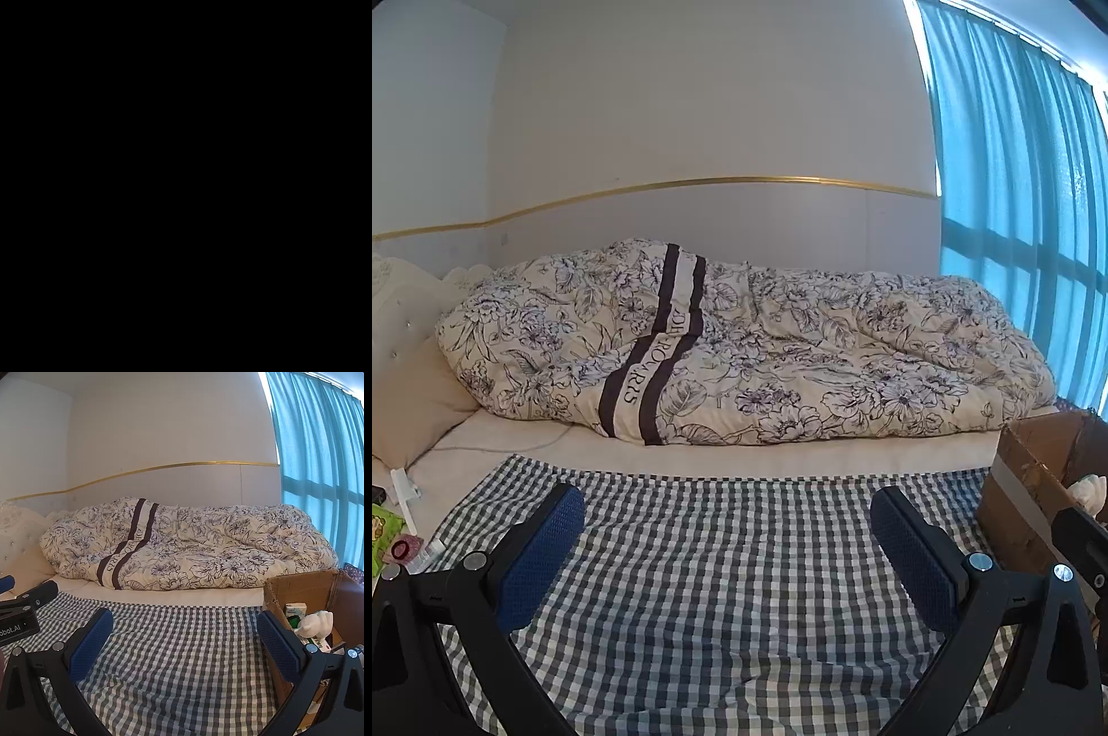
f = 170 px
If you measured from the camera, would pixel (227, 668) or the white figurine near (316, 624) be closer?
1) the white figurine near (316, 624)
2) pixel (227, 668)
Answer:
1)
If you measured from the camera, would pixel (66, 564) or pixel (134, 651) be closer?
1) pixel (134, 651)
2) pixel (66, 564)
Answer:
1)
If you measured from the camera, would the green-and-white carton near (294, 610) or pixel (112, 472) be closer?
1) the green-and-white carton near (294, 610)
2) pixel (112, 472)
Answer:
1)
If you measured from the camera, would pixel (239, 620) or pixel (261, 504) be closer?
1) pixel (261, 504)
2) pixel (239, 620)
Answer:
2)
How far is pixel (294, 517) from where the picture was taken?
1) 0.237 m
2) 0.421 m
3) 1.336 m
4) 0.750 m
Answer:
4)
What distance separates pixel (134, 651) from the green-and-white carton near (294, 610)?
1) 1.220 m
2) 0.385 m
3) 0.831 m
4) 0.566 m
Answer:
2)
